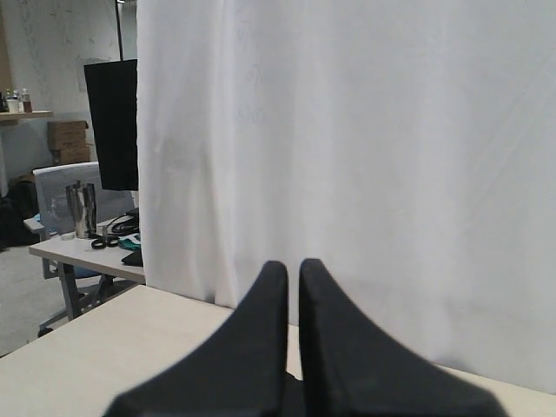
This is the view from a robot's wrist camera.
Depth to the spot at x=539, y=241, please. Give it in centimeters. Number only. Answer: 61.5
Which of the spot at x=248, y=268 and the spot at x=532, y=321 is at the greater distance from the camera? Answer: spot at x=248, y=268
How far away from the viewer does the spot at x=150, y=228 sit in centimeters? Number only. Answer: 99.9
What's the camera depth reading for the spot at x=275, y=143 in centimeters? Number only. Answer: 79.8
